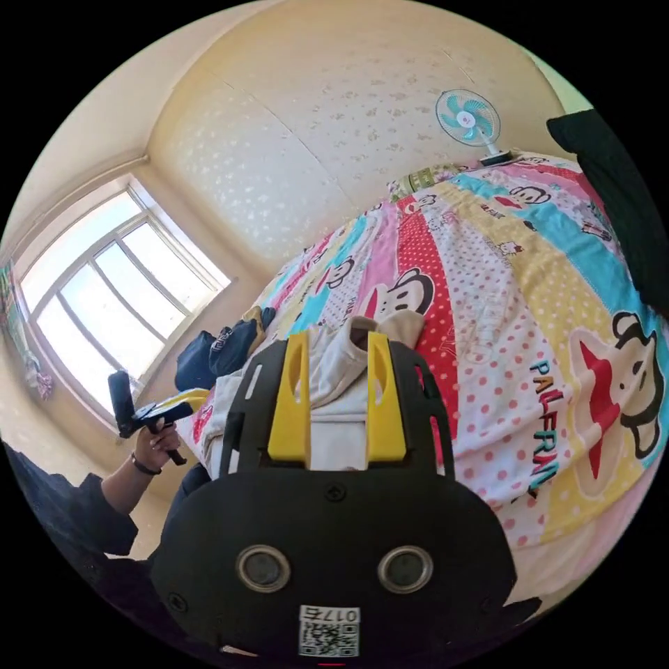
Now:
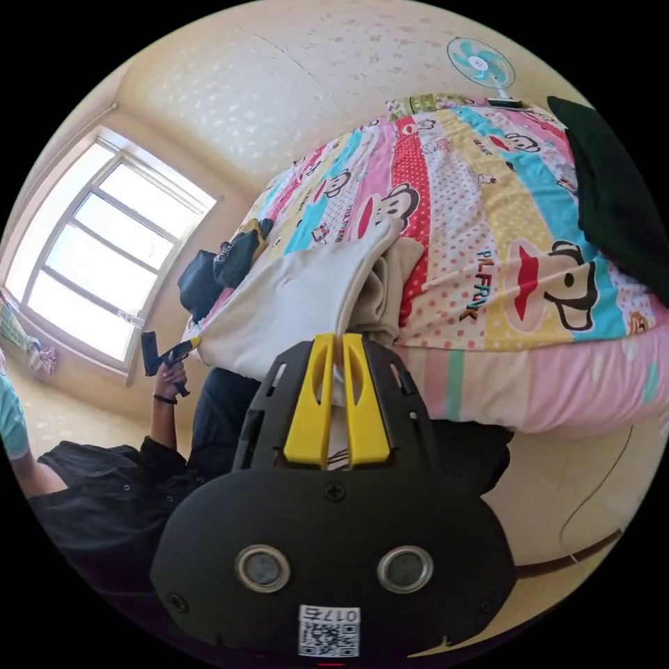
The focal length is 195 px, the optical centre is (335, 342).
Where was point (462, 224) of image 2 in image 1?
[498, 320]
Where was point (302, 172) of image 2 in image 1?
[309, 259]
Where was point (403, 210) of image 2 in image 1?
[416, 304]
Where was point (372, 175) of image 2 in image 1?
[376, 262]
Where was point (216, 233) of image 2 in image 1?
[227, 314]
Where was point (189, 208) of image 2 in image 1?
[204, 282]
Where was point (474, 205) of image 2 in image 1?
[506, 288]
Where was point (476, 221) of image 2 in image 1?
[515, 312]
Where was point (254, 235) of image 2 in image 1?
[252, 325]
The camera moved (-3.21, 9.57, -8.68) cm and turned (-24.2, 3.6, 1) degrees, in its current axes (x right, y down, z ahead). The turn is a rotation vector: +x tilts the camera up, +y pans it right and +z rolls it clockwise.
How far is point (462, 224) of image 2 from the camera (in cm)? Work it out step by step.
In image 1: (498, 320)
Lens distortion: too large to triangulate
Depth ≈ 25.6 cm
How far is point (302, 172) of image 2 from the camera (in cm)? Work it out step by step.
In image 1: (309, 259)
Lens distortion: too large to triangulate
Depth ≈ 94.3 cm
